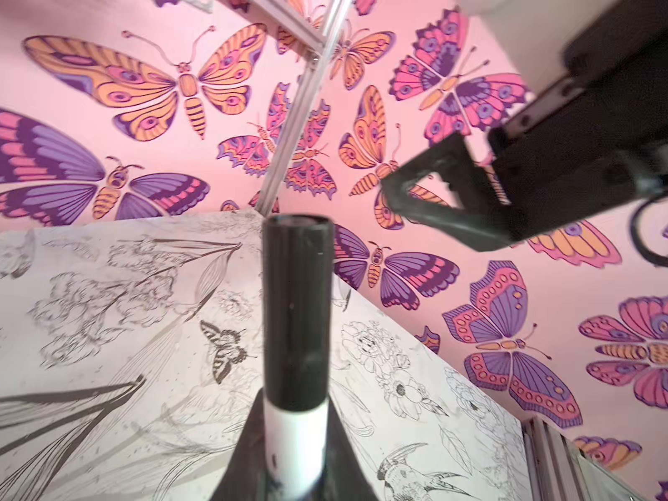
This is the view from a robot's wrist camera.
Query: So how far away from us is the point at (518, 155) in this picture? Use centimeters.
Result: 17.2cm
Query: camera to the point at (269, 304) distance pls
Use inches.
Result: 2.0in
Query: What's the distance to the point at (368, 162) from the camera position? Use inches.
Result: 25.7in
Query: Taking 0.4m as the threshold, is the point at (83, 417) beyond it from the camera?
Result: No
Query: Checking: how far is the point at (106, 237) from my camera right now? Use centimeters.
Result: 39.3cm
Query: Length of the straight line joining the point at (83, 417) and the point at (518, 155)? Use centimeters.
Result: 37.4cm
